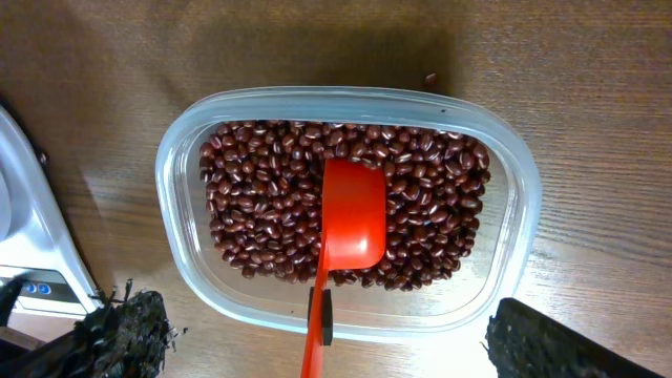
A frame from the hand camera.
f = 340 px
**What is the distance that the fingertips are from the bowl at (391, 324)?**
roughly 87 millimeters

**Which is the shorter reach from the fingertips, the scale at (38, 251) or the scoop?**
the scoop

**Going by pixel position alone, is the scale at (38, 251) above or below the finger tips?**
above

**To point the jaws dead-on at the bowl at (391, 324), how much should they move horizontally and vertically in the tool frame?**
29 millimeters to the right, 62 millimeters down

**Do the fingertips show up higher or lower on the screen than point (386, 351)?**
higher

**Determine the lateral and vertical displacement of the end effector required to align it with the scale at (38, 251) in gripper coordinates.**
225 millimeters to the left, 79 millimeters down

